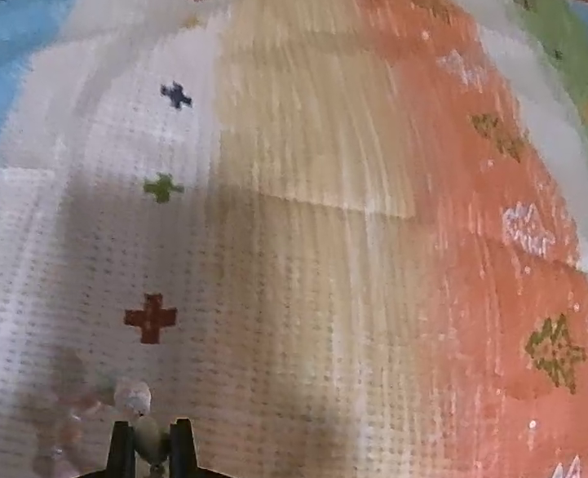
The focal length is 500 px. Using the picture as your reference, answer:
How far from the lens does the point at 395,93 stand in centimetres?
28.6

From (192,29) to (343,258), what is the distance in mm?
160

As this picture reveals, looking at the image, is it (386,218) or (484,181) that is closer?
(386,218)

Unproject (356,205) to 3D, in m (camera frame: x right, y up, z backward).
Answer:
(0.029, 0.016, -0.227)

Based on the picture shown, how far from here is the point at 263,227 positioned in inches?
8.14

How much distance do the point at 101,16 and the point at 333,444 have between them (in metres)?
0.270

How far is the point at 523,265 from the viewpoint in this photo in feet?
0.784

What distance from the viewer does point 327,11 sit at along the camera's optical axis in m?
0.328

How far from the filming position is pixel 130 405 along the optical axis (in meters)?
0.154

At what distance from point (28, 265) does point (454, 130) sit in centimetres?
23.8

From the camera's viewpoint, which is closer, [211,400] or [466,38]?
[211,400]

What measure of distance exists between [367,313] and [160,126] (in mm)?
124

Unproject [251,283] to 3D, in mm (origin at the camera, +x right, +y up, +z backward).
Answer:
(-16, -17, -191)

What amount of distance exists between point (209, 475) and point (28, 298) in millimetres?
114

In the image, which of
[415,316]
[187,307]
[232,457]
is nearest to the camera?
[232,457]

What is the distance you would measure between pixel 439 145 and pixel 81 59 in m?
0.197

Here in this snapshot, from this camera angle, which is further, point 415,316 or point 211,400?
point 415,316

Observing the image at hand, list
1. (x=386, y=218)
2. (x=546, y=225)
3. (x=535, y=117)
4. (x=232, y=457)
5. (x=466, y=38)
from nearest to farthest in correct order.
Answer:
(x=232, y=457) < (x=386, y=218) < (x=546, y=225) < (x=535, y=117) < (x=466, y=38)

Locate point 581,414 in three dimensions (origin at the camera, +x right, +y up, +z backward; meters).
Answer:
(0.145, -0.074, -0.205)

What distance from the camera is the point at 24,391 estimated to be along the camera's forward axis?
14.7 cm

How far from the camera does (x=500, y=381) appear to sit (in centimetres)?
20.0

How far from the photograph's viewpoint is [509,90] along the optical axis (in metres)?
0.338

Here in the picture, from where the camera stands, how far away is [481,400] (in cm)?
19.3
